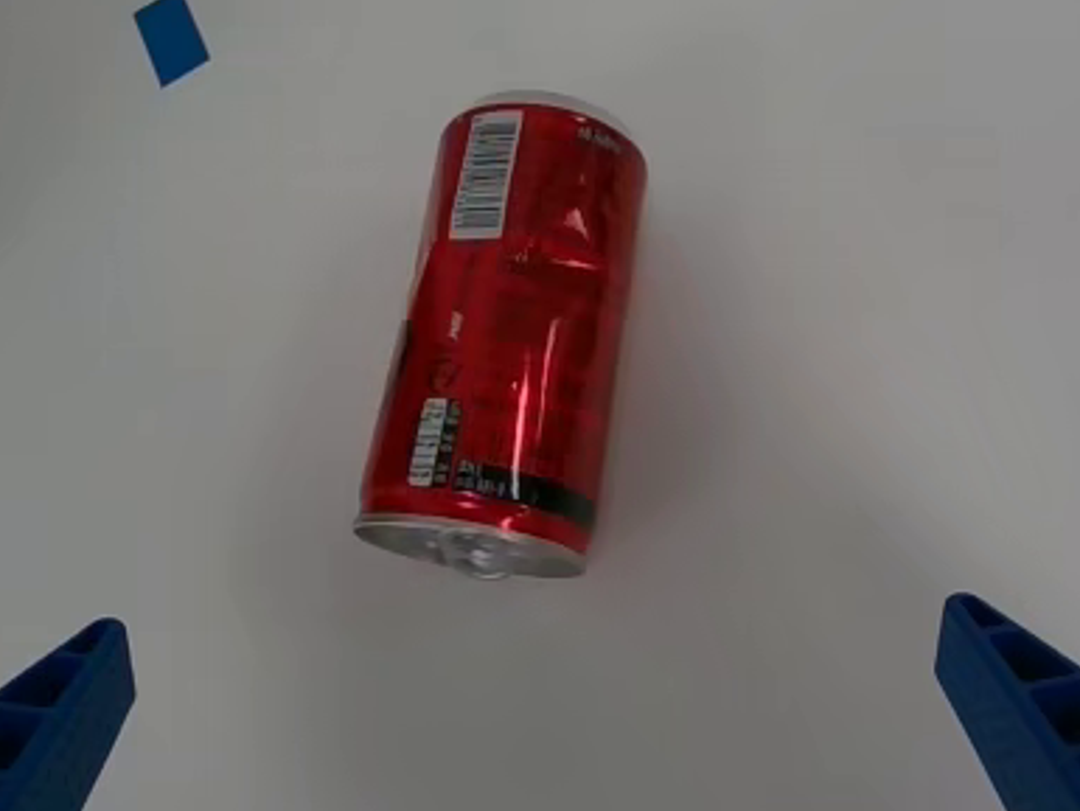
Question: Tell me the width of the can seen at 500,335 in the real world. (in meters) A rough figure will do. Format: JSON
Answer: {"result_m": 0.05}

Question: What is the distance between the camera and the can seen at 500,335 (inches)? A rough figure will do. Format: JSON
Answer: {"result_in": 9}

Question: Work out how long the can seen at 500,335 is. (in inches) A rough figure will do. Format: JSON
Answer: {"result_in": 4}

